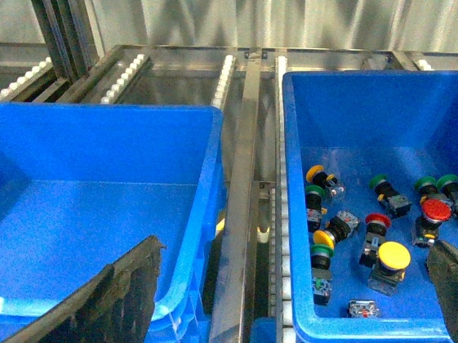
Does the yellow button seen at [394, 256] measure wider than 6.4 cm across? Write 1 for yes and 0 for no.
0
